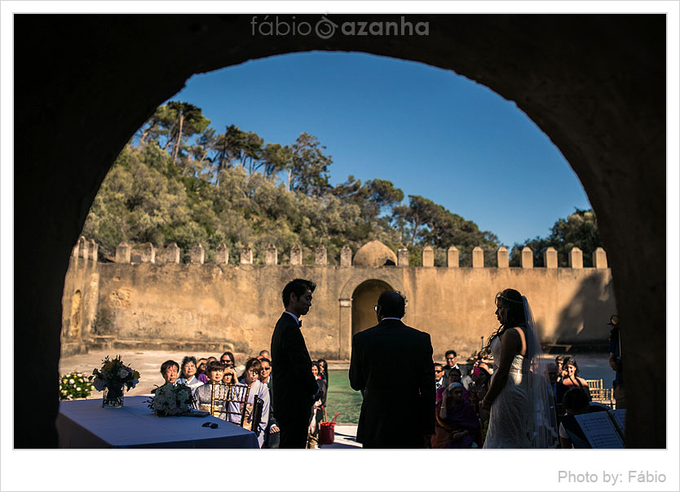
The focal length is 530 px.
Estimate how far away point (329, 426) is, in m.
6.172
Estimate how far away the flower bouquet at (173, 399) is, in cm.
394.5
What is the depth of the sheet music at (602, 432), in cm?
307.2
